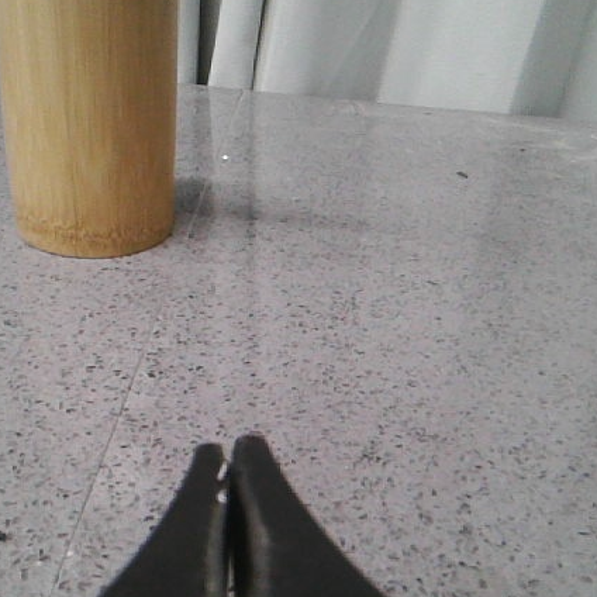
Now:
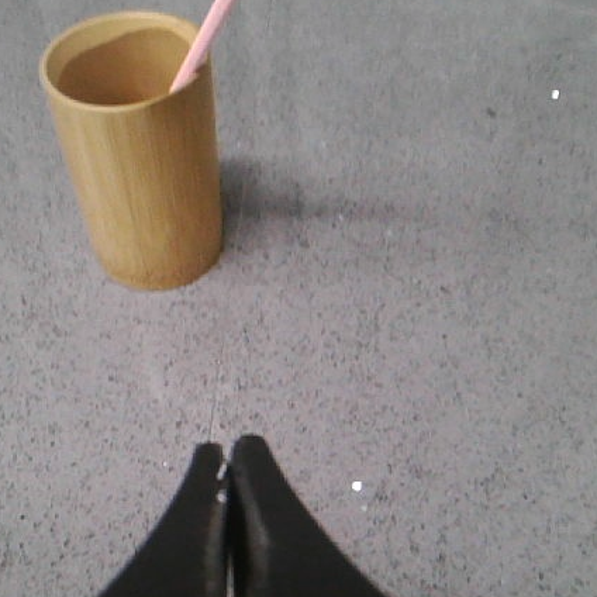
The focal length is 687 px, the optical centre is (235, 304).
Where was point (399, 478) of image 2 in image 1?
[394, 439]
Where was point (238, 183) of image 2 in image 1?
[194, 193]
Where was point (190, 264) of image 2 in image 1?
[131, 224]
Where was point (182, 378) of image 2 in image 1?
[103, 328]
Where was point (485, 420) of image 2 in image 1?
[501, 391]
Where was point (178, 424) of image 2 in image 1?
[89, 368]
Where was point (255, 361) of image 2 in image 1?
[202, 321]
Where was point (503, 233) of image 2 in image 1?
[492, 249]
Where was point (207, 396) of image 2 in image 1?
[134, 346]
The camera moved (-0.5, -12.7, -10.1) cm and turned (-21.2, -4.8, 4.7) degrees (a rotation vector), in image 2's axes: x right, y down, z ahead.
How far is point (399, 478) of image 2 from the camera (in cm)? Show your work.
Same point in image 1: (394, 439)
Lens distortion: small
Without the rotation = (394, 439) rotated by (21.2, 4.8, -4.7) degrees = (457, 166)
Shift in y = 166 - 478 = -312 px
Pixels from centre = 166 - 304 = -138 px
Depth = (focal length · move down - pixels from centre · move ahead) / shift = (687 · (-12.7) - (-138) · (-10.1)) / (-312) = (-8724.9 - 1393.8) / (-312) = -10118.7 / (-312) = 32.4 cm
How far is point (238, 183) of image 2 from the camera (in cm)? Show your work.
Same point in image 1: (194, 193)
Lens distortion: small
Without the rotation = (194, 193) rotated by (21.2, 4.8, -4.7) degrees = (229, -96)
Shift in y = -96 - 183 = -279 px
Pixels from centre = -96 - 304 = -400 px
Depth = (focal length · move down - pixels from centre · move ahead) / shift = (687 · (-12.7) - (-400) · (-10.1)) / (-279) = (-8724.9 - 4040) / (-279) = -12764.9 / (-279) = 45.8 cm
